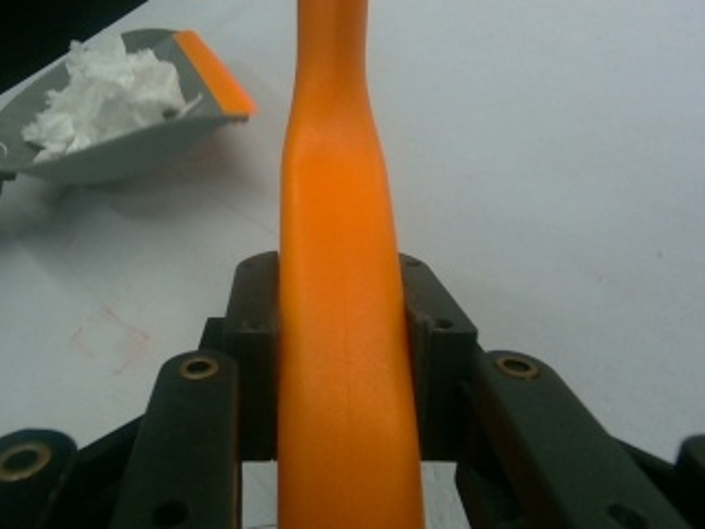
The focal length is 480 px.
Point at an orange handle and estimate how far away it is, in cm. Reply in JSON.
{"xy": [346, 444], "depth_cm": 7.3}
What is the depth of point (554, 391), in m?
0.07
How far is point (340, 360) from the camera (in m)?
0.08
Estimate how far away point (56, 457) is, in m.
0.06
